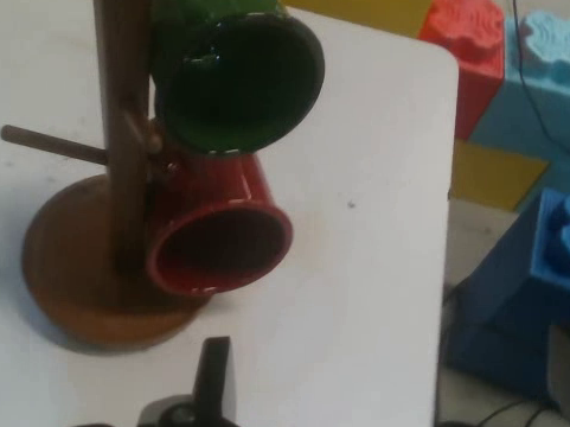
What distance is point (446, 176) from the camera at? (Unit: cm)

~64.7 centimeters

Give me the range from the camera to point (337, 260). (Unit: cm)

~57.3 centimeters

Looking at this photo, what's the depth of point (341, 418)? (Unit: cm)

~50.1 centimeters

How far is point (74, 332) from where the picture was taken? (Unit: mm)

~485 millimeters

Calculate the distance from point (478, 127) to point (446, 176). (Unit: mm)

~567 millimeters

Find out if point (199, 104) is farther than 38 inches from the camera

no

